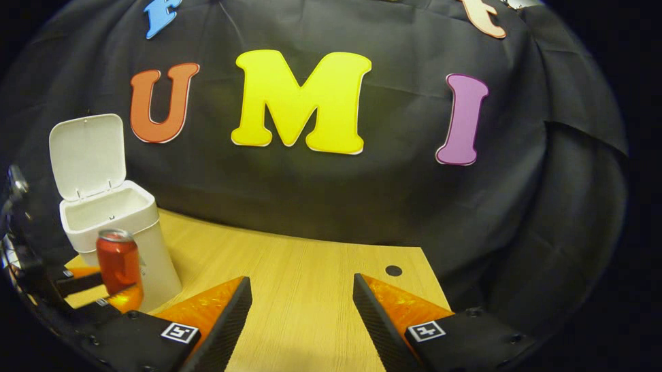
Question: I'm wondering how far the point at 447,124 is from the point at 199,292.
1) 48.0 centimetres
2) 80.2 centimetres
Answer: 2) 80.2 centimetres

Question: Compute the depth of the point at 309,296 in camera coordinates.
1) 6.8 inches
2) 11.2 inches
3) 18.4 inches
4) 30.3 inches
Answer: 3) 18.4 inches

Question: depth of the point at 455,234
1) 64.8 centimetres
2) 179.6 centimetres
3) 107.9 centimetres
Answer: 1) 64.8 centimetres

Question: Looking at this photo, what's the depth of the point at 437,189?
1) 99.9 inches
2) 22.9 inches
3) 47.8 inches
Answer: 2) 22.9 inches

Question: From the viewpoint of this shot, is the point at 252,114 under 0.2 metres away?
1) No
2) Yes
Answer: 1) No

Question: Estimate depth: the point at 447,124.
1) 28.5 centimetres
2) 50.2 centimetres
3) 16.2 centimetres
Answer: 2) 50.2 centimetres

